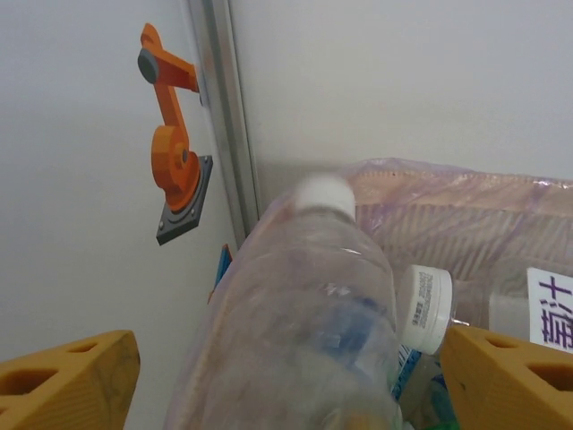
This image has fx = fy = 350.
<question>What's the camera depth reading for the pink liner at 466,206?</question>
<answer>Approximately 0.212 m.</answer>
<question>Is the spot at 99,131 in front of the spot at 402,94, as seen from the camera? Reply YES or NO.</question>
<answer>YES</answer>
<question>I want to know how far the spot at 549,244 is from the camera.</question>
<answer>Looks like 0.212 m.</answer>
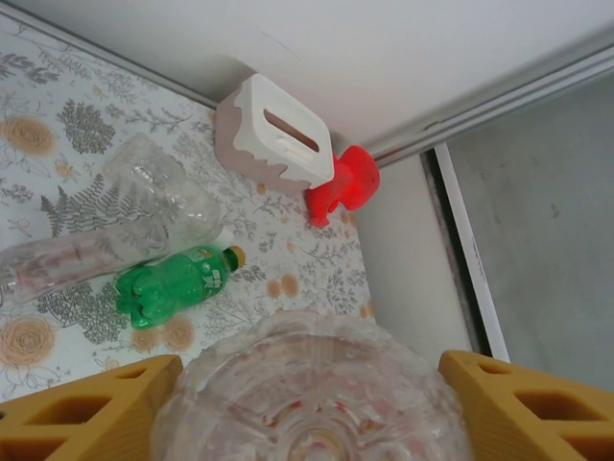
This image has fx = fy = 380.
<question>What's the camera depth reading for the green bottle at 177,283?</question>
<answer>Approximately 0.382 m.</answer>
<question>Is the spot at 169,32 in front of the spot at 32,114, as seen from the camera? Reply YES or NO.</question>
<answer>NO</answer>
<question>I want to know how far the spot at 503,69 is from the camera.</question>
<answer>Looks like 0.706 m.</answer>
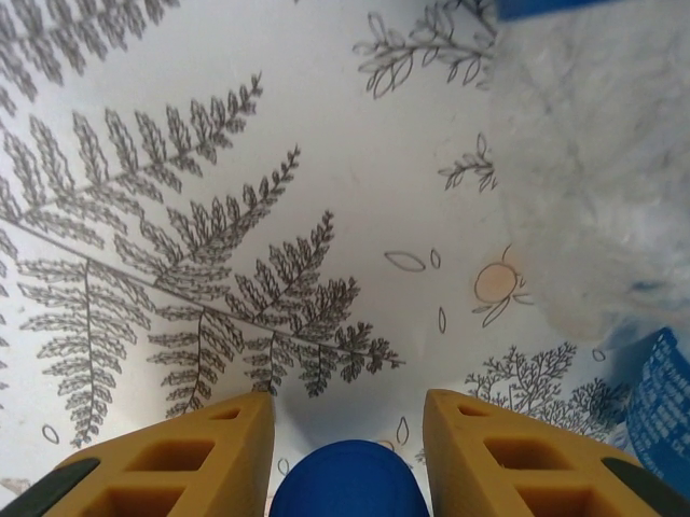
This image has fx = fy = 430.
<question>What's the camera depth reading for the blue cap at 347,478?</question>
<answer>Approximately 0.084 m.</answer>
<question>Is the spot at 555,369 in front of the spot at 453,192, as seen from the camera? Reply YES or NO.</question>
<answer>NO</answer>
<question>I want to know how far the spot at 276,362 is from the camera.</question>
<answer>Looks like 0.090 m.</answer>
